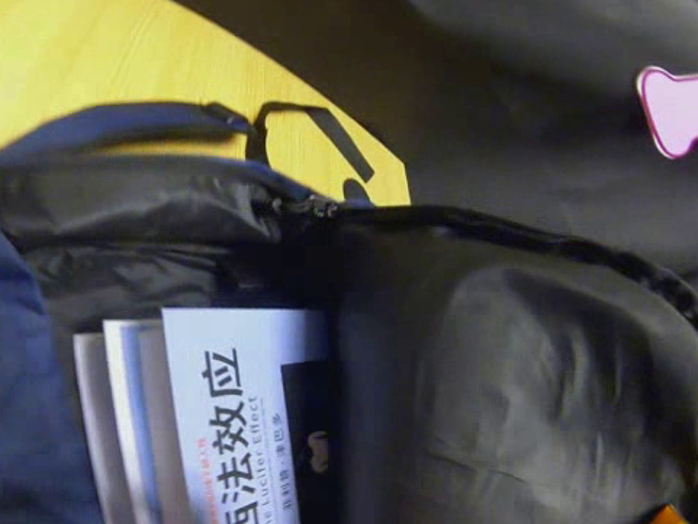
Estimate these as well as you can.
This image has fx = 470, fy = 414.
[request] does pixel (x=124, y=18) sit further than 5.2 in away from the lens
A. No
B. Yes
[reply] B
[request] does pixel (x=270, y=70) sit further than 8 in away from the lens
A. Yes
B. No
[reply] A
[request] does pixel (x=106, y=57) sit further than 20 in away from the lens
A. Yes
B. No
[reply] B
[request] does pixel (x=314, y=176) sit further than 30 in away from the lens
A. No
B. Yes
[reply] A
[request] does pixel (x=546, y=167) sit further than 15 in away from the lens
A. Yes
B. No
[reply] A
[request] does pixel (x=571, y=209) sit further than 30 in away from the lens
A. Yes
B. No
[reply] B
